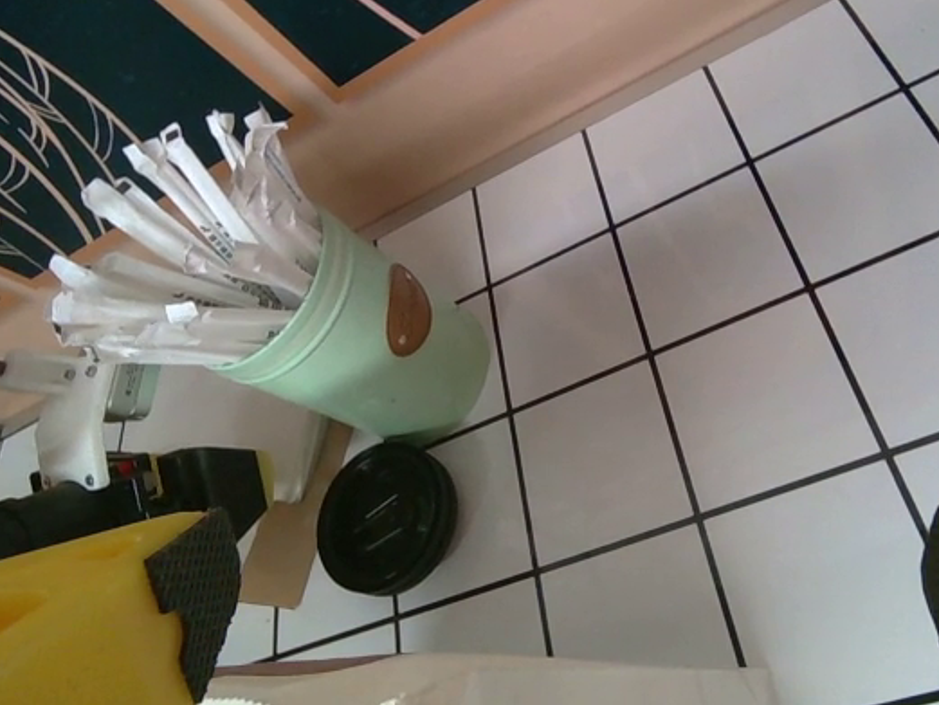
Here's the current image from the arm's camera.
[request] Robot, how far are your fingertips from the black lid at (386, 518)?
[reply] approximately 38.7 centimetres
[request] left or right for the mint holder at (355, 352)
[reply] left
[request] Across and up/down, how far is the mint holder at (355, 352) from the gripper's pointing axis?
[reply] left: 11.5 centimetres, down: 13.4 centimetres
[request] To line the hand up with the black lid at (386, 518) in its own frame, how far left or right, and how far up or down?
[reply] left: 11.3 centimetres, down: 25.8 centimetres
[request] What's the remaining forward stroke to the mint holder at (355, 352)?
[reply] approximately 26.3 centimetres
